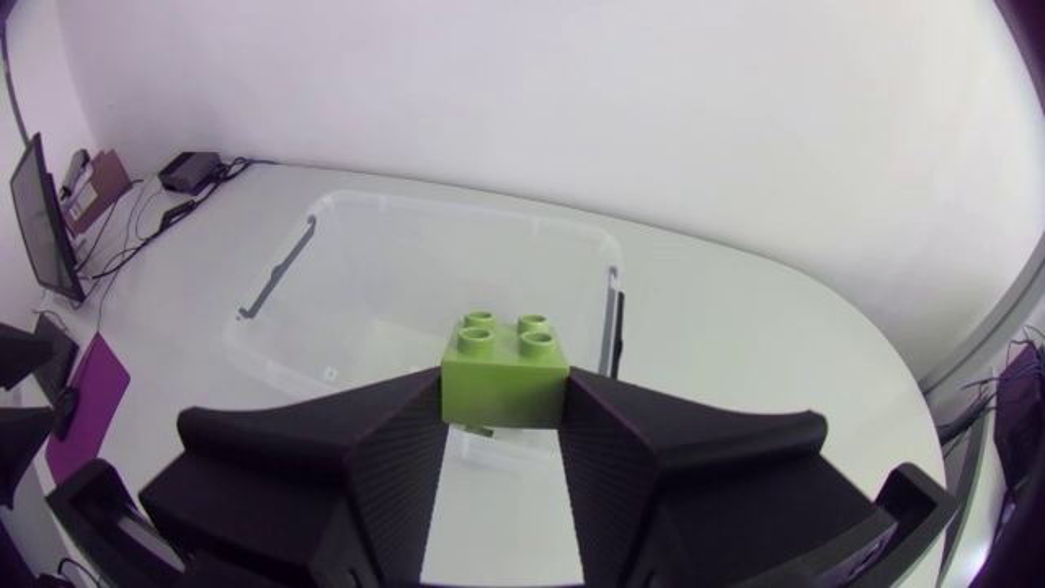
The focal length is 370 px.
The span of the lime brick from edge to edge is three centimetres.
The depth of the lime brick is nine centimetres.
